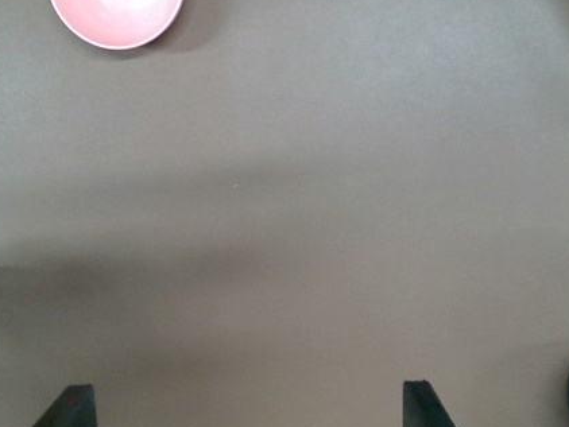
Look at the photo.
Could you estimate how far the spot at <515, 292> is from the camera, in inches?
Around 22.6 inches.
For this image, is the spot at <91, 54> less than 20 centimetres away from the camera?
No.
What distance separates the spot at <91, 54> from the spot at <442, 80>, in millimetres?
Around 369 millimetres.
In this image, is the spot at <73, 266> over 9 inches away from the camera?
Yes.
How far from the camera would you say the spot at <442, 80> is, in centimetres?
Around 52.9 centimetres.
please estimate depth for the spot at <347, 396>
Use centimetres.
Around 61.5 centimetres.
